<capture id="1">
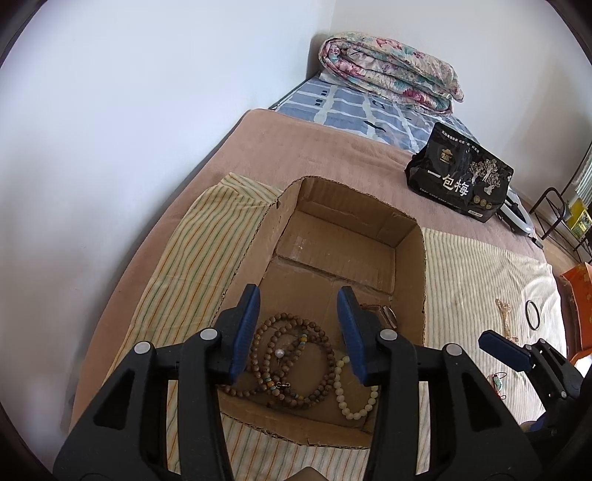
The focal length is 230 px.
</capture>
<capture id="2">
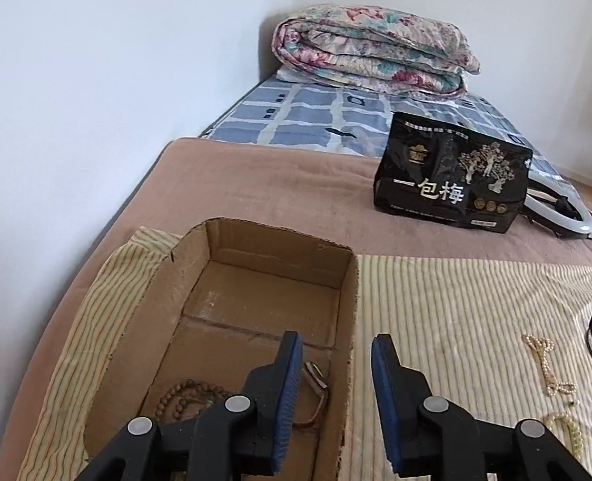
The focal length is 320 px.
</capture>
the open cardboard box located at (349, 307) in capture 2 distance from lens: 0.281 m
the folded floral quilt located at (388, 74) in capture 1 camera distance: 0.826 m
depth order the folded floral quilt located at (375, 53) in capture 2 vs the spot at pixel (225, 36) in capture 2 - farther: the folded floral quilt located at (375, 53) in capture 2
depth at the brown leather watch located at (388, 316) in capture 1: 0.216 m
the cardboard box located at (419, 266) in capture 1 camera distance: 0.228 m
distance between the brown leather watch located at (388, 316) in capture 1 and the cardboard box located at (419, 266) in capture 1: 0.066 m
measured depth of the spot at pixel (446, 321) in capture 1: 0.245 m
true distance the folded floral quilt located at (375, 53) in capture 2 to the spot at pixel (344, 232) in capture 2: 0.876 m
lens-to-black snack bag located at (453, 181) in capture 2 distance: 0.436 m
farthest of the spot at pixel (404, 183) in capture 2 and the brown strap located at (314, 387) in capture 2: the spot at pixel (404, 183) in capture 2
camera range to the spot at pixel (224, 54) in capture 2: 0.745 m
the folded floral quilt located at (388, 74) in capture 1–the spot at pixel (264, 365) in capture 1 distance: 1.182 m
